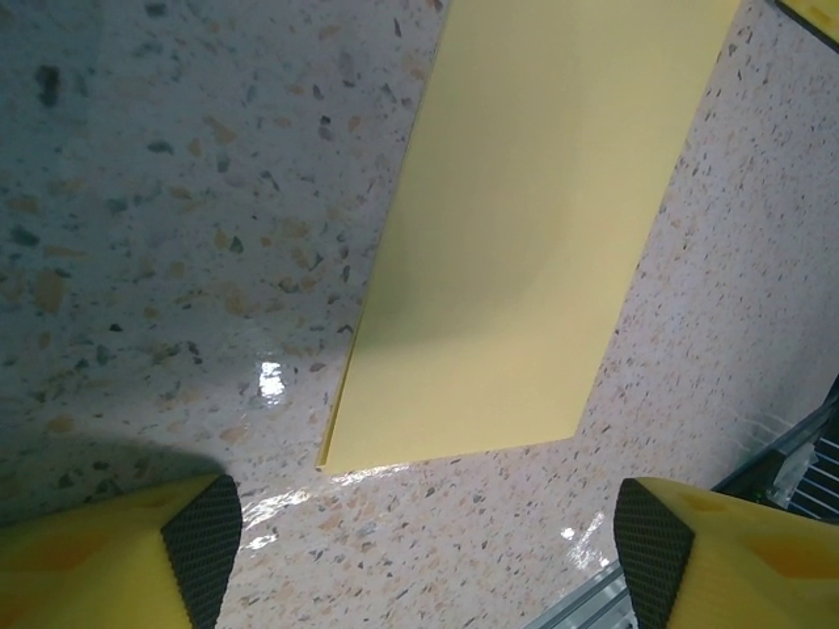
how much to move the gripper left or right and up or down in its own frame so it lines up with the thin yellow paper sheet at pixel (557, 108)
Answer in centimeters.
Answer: 2.8 centimeters to the right; 6.2 centimeters up
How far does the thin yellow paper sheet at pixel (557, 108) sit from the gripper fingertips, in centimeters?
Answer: 8.6 centimeters
